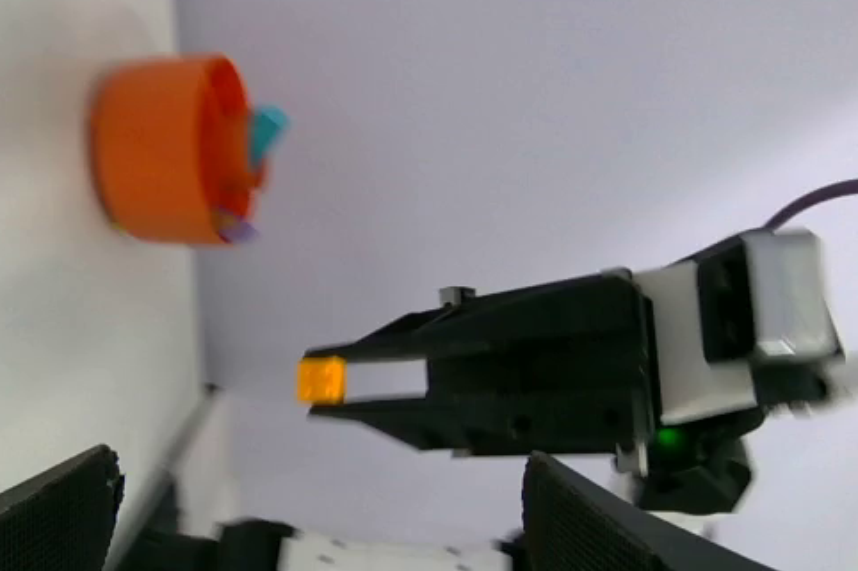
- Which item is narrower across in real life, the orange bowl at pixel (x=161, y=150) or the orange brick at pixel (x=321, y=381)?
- the orange brick
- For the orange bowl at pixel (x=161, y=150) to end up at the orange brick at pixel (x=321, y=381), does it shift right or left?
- right
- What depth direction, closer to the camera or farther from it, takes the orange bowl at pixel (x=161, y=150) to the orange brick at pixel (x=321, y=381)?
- closer
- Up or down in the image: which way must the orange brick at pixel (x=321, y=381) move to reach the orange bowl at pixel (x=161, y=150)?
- up
